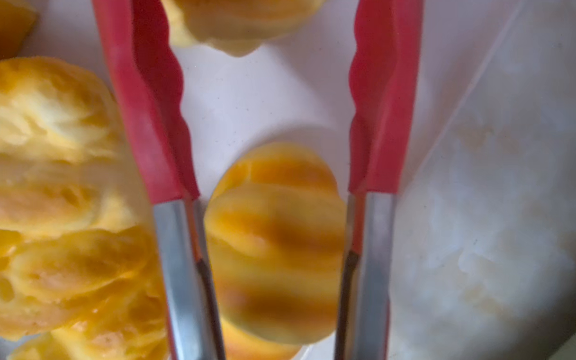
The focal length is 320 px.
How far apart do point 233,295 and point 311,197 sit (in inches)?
1.67

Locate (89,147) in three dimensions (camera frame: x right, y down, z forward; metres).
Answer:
(-0.061, -0.009, 0.097)

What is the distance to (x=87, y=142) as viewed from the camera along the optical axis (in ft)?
0.316

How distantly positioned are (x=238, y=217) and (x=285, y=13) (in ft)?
0.202

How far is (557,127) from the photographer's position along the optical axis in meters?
0.161

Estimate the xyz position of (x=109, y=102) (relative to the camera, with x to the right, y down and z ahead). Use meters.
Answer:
(-0.056, -0.023, 0.100)

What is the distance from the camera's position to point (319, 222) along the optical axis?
0.376 ft

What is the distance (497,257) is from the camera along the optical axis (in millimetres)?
173

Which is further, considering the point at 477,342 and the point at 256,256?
the point at 477,342

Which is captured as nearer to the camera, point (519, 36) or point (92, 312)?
point (92, 312)

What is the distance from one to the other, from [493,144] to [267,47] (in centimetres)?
11.5

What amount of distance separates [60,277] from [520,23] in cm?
20.2

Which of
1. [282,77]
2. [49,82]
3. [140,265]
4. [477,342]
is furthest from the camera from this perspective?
[477,342]

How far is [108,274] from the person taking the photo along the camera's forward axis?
0.335 ft

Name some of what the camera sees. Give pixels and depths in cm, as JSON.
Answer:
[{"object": "small striped roll", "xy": [274, 251], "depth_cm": 10.8}]

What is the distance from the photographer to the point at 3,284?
97 mm

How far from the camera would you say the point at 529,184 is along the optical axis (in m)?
0.166

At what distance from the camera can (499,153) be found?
0.524 feet
